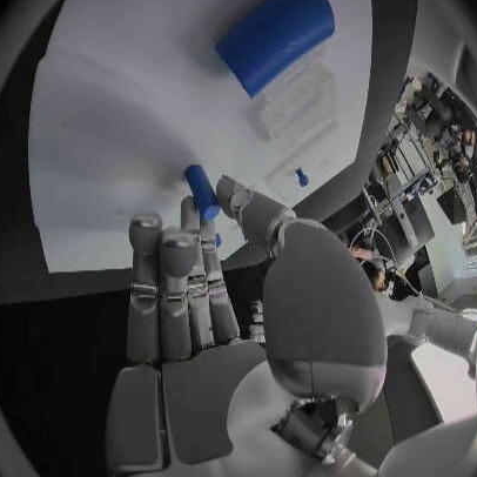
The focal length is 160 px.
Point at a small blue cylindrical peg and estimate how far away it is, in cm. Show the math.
Pixel: (200, 192)
Endpoints: (193, 165), (212, 219)
Apparent size = √((212 − 193)² + (219 − 165)²) = 57 px
True size ≈ 4.1 cm
Depth = focal length × true size / apparent size = 160 × 4.1 / 57 = 11.5 cm
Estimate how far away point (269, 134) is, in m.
0.14
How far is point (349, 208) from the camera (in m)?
1.28
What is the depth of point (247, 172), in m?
0.17
